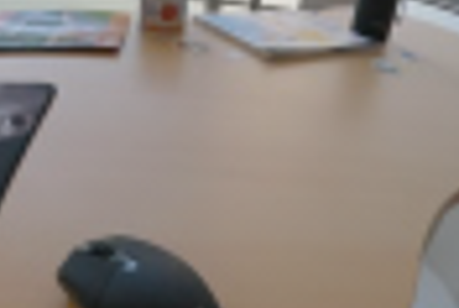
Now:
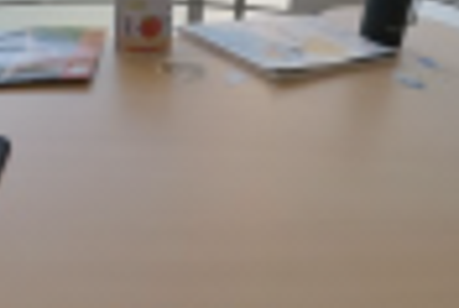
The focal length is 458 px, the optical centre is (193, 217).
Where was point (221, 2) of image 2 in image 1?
[238, 0]
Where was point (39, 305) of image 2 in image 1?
[76, 183]
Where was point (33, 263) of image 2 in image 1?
[73, 160]
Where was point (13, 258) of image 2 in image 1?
[58, 156]
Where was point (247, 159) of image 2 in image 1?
[236, 109]
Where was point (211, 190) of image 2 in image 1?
[205, 125]
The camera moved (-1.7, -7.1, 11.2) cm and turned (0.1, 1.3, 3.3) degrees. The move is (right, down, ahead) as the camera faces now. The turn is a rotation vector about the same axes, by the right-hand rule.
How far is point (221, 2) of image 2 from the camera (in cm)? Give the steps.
Match in image 1: (238, 0)
Lens distortion: too large to triangulate
Depth ≈ 177.0 cm
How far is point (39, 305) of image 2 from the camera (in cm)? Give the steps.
Match in image 1: (76, 183)
Lens distortion: too large to triangulate
Depth ≈ 24.5 cm
